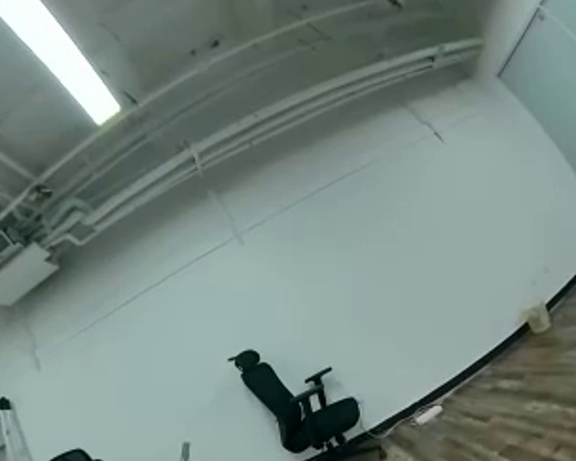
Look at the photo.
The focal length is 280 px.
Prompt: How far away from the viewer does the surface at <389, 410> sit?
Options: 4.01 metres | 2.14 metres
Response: 2.14 metres

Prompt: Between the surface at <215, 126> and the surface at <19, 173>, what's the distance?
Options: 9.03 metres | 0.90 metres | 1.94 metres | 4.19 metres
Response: 1.94 metres

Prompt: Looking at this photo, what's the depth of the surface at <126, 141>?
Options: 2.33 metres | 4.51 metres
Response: 2.33 metres

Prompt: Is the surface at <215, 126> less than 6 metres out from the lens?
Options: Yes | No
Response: Yes

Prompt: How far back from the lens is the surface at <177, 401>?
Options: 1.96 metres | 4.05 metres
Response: 1.96 metres

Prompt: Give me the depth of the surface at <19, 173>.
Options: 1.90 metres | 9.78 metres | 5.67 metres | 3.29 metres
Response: 1.90 metres

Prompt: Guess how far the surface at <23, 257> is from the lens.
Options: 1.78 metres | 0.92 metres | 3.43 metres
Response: 1.78 metres

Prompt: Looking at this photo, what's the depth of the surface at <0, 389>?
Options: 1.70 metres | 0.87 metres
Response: 1.70 metres

